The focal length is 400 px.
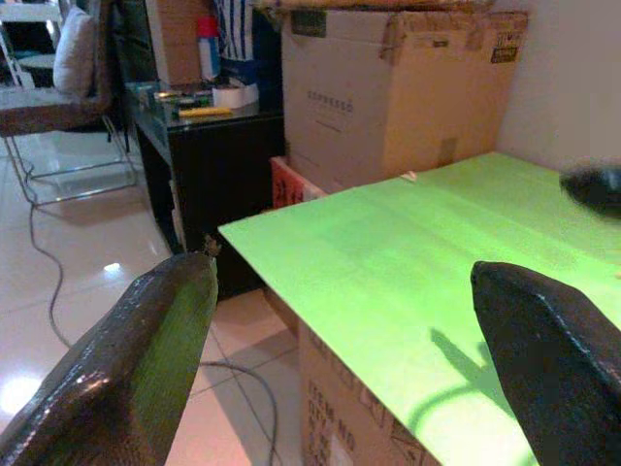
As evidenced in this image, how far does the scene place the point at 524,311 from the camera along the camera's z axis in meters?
0.08

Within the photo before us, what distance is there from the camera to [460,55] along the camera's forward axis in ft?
2.07

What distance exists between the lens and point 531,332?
74 millimetres

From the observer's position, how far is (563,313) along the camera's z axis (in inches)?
2.67

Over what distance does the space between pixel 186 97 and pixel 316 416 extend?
78.2cm

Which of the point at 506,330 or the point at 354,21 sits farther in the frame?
the point at 354,21

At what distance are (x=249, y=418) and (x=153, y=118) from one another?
2.337 feet

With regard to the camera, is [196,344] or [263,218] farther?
[263,218]

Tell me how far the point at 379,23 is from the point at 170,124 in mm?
488

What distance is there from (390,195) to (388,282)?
216 millimetres

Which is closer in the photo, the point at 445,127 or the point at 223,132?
the point at 445,127

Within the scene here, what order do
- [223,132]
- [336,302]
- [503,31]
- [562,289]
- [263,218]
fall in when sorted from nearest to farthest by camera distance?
[562,289] → [336,302] → [263,218] → [503,31] → [223,132]

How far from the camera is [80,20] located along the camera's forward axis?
1.42m

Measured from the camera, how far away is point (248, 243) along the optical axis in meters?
0.47

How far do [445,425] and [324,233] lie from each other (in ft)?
0.88

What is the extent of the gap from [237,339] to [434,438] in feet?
2.65

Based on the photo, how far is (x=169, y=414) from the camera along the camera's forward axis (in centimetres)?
7.3

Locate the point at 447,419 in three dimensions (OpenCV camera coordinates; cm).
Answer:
(9.2, 13.0, 27.4)

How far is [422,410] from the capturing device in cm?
28.1

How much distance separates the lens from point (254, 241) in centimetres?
47.4

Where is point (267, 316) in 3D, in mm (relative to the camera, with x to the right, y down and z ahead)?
(-132, 228, 1080)

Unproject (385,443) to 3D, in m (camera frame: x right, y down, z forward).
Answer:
(0.083, 0.248, 0.465)

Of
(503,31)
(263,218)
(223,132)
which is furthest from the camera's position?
(223,132)
